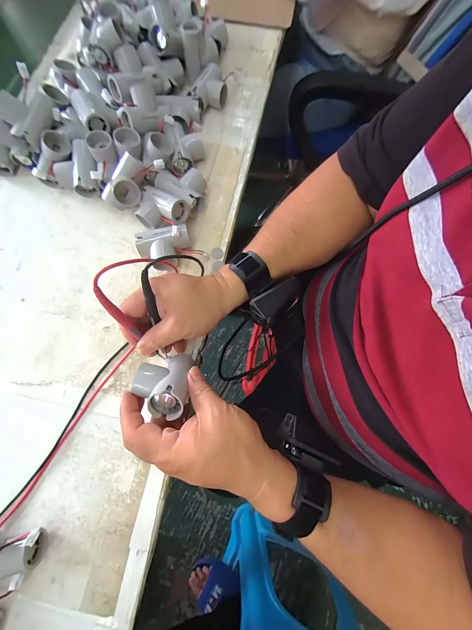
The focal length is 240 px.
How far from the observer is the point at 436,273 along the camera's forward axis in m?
0.179

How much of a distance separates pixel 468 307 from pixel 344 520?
8.26 inches

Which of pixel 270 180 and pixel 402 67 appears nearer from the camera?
pixel 402 67

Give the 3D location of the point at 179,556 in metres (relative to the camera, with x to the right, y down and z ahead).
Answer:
(-0.209, 0.886, 0.881)

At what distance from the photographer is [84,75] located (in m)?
0.388

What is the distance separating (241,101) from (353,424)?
54.4 cm

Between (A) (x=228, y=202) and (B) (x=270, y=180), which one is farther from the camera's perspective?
(B) (x=270, y=180)

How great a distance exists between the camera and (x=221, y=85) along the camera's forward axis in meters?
0.413

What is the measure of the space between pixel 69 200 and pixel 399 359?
49.3 centimetres

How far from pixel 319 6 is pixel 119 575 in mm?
1076

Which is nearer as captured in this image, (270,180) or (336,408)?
(336,408)

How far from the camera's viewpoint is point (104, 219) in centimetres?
37.4

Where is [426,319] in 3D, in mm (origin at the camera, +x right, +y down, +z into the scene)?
(148, 3, 187)

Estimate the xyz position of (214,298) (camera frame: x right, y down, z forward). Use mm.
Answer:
(-24, -18, 263)

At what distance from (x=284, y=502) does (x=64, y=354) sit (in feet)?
1.029

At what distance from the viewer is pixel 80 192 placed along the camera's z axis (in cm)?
37.7

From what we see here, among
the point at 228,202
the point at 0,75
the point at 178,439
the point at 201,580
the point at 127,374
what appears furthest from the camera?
the point at 201,580

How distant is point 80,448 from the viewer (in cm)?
29.2

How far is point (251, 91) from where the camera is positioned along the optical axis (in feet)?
1.431

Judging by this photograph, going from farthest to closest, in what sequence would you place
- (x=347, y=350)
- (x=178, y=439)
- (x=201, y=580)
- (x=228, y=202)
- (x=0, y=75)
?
(x=201, y=580), (x=0, y=75), (x=228, y=202), (x=347, y=350), (x=178, y=439)

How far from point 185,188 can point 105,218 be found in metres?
0.137

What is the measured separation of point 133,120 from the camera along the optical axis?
361 mm

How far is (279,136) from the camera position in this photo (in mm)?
752
